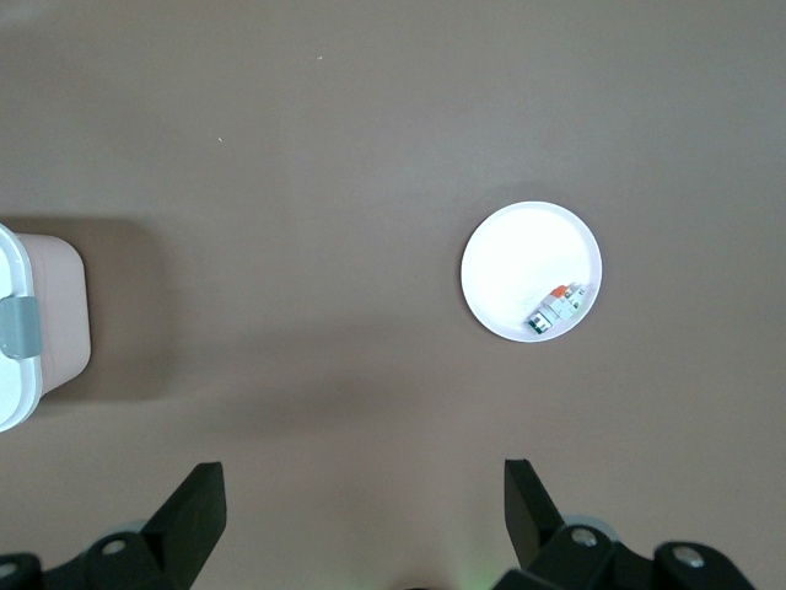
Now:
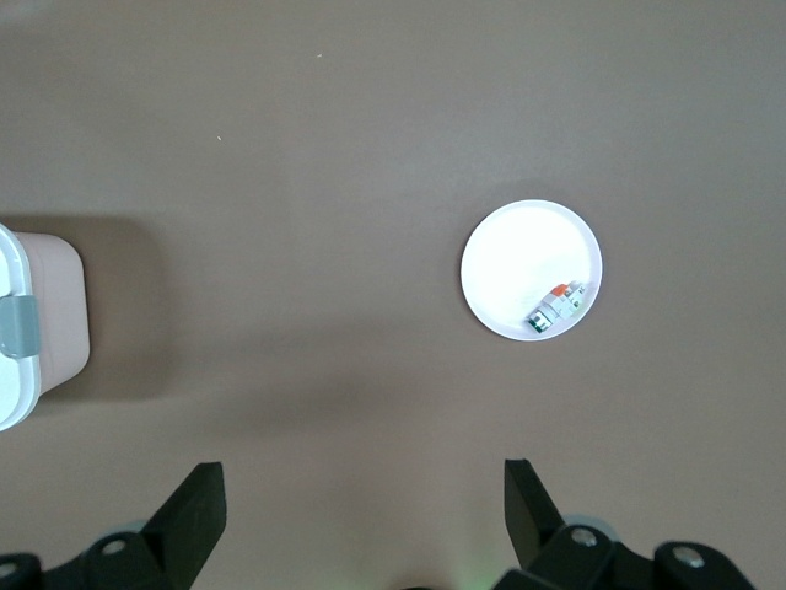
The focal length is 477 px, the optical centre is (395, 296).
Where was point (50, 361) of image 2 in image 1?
[52, 362]
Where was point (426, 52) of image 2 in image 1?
[427, 54]
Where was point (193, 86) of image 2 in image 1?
[194, 88]
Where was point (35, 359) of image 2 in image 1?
[36, 360]
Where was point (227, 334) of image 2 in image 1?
[228, 335]
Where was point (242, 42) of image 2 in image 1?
[243, 44]
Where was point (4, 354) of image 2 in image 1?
[5, 355]
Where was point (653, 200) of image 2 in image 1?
[653, 202]
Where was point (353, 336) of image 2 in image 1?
[353, 337]
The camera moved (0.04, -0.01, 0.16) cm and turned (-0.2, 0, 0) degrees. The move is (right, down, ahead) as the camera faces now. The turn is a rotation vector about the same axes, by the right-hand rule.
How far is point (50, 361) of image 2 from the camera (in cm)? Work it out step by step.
In image 1: (52, 362)
Lens distortion: small
Corrected for the turn = (52, 362) rotated by (0.2, 0, 0) degrees = (52, 360)
Parallax in x = 52 - 50 = 2 px, too small to triangulate
Estimated depth: about 54.8 cm
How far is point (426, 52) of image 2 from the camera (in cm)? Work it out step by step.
In image 1: (427, 54)
Lens distortion: small
Corrected for the turn = (427, 54) rotated by (0.2, 0, 0) degrees = (427, 52)
Parallax in x = 427 - 426 = 1 px, too small to triangulate
Estimated depth: about 60.2 cm
